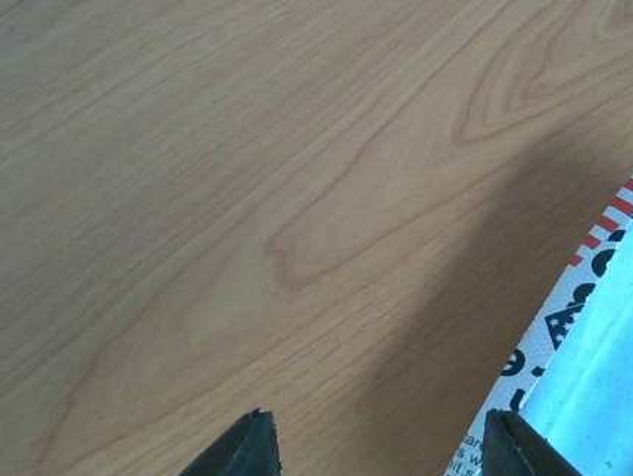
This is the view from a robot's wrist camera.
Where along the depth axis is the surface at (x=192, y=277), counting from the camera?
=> 222 millimeters
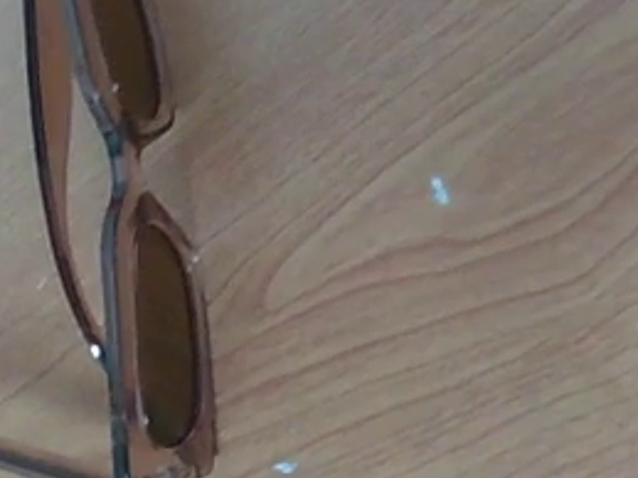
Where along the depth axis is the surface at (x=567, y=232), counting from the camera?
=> 212 millimeters
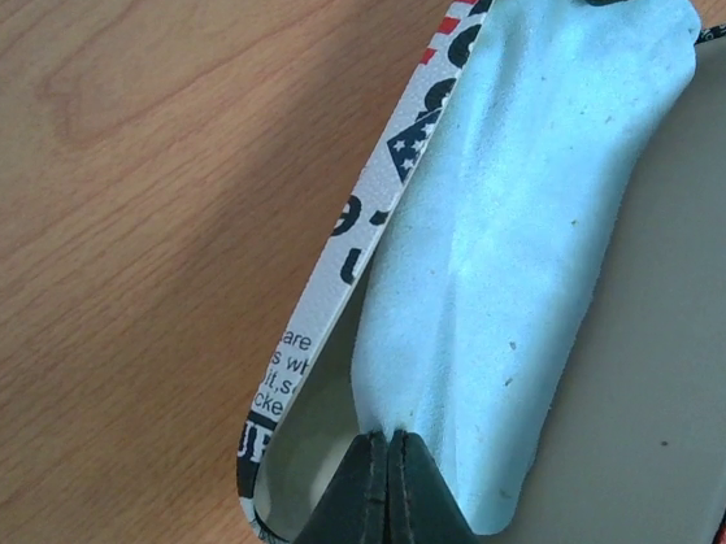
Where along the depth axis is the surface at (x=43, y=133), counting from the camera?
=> 140 millimeters
